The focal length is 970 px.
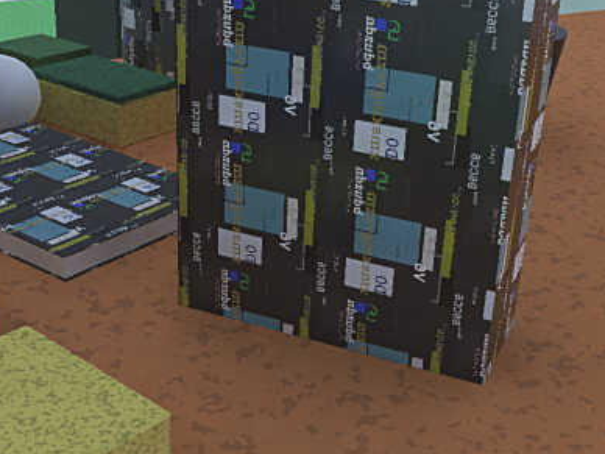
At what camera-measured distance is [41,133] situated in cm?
68.5

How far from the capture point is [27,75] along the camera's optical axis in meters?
0.705

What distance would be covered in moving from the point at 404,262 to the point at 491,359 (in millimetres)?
65

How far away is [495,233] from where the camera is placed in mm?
414

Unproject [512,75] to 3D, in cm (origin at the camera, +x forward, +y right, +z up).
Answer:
(38.6, 8.4, 6.1)

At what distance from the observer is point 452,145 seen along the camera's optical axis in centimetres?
40.8

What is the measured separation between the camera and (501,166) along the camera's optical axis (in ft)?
1.318

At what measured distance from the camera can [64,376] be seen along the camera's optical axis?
1.233 ft

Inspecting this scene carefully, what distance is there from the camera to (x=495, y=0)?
0.378 m

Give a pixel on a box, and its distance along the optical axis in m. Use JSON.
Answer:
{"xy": [360, 113], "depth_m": 0.420}

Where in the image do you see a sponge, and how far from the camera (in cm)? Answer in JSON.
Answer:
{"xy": [106, 100], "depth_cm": 70.0}

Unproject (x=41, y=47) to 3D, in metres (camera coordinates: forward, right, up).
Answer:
(0.833, -0.219, 0.151)

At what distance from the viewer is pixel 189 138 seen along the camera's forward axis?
18.20 inches
